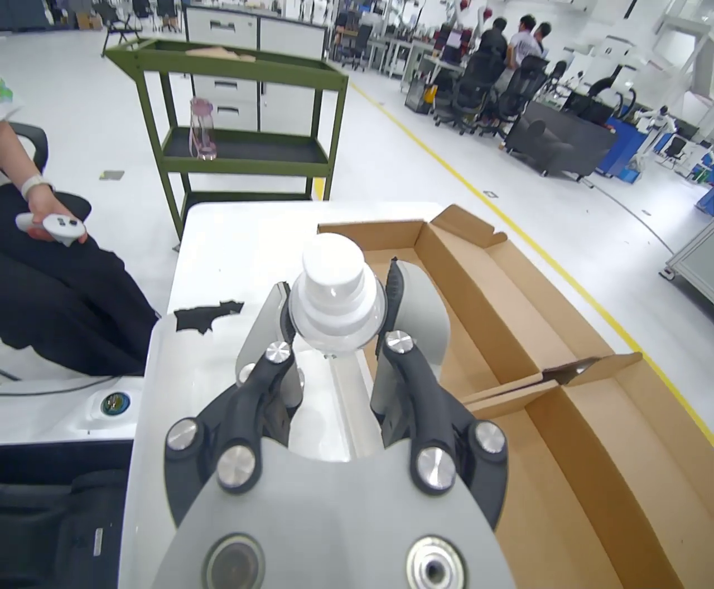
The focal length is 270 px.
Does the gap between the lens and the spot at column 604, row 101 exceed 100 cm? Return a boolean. true
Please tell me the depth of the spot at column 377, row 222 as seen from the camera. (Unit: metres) 0.476 m
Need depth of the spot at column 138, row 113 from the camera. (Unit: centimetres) 209.9 cm
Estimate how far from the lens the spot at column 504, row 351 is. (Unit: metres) 0.360 m
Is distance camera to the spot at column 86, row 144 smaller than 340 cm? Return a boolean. true
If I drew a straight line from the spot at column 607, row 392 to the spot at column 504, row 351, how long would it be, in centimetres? 16.2 cm
